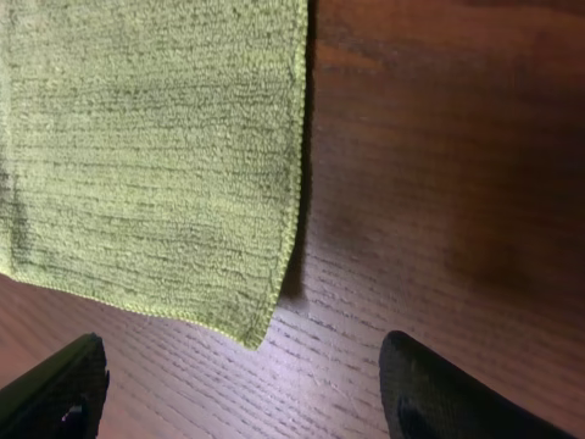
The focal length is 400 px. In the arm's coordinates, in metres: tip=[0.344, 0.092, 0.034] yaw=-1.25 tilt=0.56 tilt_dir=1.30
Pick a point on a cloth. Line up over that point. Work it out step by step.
Cloth: at (88, 120)
Where the gripper would land: (300, 305)
Gap right in the image ≈ -0.098 m
Gap up in the image ≈ 0.067 m
Image right, in the arm's axes = (cos(yaw), sin(yaw)) = (cos(-1.25), sin(-1.25)) = (0.315, -0.949)
Image up, in the arm's axes = (-sin(yaw), cos(yaw)) = (0.949, 0.315)
Move = gap right × image right + gap up × image up = -0.098 × (0.315, -0.949) + 0.067 × (0.949, 0.315) = (0.033, 0.114) m
Target = tip + move = (0.344, 0.092) + (0.033, 0.114) = (0.377, 0.206) m
Distance to move = √(0.033² + 0.114²) = 0.119 m
Lined up already (within 0.02 m)? 0.119 ≥ 0.02, so no
